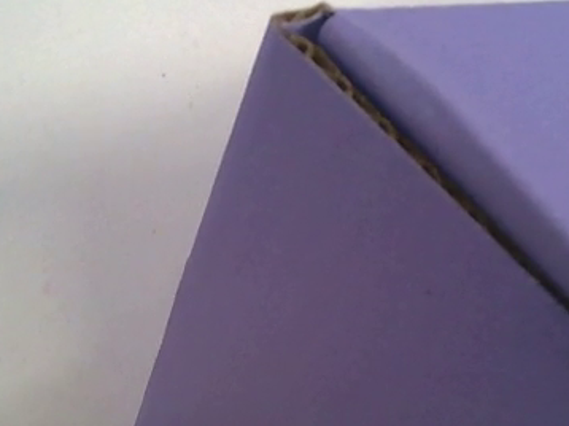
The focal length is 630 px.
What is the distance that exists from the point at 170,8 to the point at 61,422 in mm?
121

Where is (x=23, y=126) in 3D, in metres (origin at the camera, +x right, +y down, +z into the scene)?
(-0.061, -0.020, 0.149)

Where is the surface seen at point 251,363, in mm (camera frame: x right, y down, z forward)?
(-4, 18, 75)

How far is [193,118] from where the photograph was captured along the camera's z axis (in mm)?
170

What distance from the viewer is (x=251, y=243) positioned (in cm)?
6.8

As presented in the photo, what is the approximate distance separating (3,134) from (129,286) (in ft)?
0.151

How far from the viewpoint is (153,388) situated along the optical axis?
0.098 metres

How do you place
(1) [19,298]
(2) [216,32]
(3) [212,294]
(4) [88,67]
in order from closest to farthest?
(3) [212,294], (1) [19,298], (4) [88,67], (2) [216,32]

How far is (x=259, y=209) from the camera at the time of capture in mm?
66

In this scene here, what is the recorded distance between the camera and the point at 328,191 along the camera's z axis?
2.28 inches

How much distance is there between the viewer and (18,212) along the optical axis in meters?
0.137

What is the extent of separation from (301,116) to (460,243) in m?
0.019

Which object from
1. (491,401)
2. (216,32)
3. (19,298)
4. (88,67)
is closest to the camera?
(491,401)

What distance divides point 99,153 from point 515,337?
0.124 metres

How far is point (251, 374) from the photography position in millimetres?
76

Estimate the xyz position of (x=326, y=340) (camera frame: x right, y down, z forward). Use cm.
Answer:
(0.4, 1.3, 6.4)

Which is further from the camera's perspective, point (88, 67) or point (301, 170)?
point (88, 67)

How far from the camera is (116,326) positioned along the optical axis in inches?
5.22

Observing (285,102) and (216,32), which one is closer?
(285,102)

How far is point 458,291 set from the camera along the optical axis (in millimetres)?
51

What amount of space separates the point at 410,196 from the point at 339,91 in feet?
0.036

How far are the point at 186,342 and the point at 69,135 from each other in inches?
3.34

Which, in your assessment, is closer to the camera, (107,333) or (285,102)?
(285,102)
